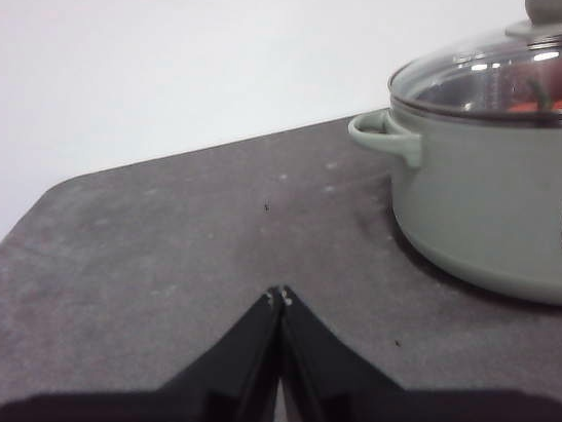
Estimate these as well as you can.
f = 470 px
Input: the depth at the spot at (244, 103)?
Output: The camera is 78.2 cm from the spot at (244, 103).
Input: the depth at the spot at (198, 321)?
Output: The camera is 38.7 cm from the spot at (198, 321).
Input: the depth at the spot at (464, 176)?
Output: The camera is 30.1 cm from the spot at (464, 176).
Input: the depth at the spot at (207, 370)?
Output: The camera is 8.6 cm from the spot at (207, 370).
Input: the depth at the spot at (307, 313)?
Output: The camera is 11.2 cm from the spot at (307, 313).
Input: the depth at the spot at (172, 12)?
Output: The camera is 70.4 cm from the spot at (172, 12).
